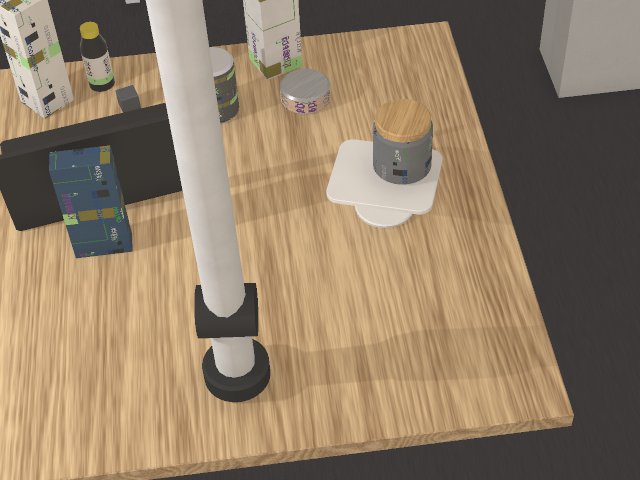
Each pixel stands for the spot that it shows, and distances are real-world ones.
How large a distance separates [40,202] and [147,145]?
0.190 meters

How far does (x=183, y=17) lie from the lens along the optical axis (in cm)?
106.6

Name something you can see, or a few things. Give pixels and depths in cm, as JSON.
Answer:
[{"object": "bottle", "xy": [96, 58], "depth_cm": 192.4}, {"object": "box", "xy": [91, 201], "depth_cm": 163.8}]

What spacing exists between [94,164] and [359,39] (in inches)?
25.62

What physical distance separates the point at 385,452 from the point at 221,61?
36.19 inches

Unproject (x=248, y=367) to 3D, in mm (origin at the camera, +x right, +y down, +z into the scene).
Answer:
(-96, 170, 1523)

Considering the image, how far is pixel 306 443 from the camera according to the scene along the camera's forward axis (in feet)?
4.898

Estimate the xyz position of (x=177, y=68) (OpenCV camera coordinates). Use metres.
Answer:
(-0.139, -0.167, 1.112)

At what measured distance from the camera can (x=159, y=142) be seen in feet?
5.515

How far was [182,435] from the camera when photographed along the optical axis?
1.509m

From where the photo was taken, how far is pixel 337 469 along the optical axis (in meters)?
2.310

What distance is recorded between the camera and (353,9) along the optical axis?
10.880ft

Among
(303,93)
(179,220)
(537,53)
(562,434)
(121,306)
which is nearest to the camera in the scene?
(121,306)

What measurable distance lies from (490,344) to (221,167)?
54.0 centimetres

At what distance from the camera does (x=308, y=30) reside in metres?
3.260

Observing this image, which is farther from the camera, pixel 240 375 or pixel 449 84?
pixel 449 84

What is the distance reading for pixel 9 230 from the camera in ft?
5.799

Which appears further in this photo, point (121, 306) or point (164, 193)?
point (164, 193)
